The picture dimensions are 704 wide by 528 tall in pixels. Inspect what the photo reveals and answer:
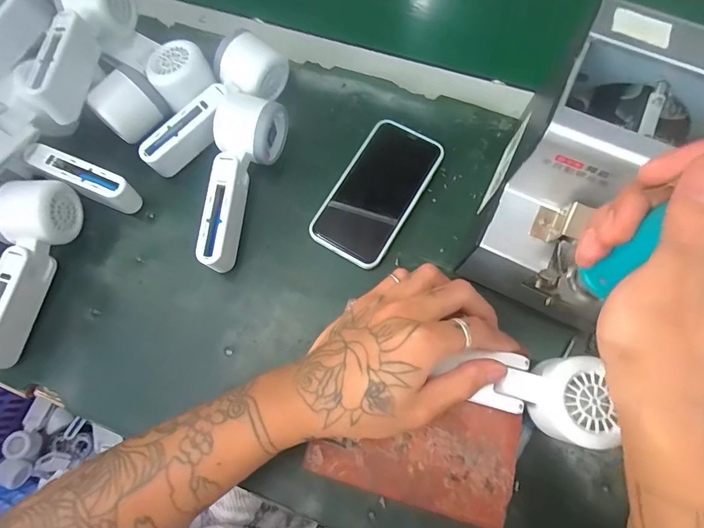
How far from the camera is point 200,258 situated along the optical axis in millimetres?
336

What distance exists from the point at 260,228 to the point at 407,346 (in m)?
0.20

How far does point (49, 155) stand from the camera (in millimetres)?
356

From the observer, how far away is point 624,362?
0.629 ft

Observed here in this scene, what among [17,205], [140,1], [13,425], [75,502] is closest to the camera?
[75,502]

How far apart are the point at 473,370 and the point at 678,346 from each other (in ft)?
0.39

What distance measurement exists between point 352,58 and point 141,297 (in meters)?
0.32

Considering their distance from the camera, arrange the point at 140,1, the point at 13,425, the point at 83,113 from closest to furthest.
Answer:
the point at 83,113 → the point at 140,1 → the point at 13,425

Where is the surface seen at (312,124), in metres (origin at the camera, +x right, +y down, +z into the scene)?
(-0.041, -0.145, 0.420)

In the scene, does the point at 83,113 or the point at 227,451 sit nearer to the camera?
the point at 227,451

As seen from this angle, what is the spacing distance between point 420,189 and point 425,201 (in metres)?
0.01

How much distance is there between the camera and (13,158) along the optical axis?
352mm

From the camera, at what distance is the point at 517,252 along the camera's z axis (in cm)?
30.0

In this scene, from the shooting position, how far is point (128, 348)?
38.3 cm

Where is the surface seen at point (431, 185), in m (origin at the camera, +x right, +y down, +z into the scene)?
(0.077, -0.076, 0.400)

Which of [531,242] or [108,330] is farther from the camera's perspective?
[108,330]

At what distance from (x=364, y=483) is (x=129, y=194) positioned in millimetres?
312

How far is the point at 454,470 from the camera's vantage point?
293mm

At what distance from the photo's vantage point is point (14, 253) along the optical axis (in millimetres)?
328

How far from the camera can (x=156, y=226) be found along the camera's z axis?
383 mm

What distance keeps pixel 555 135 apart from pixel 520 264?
9.2 cm

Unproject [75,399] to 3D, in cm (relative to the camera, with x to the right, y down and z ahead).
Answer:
(-26.0, 12.8, 37.6)

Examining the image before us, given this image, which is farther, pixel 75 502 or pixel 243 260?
pixel 243 260
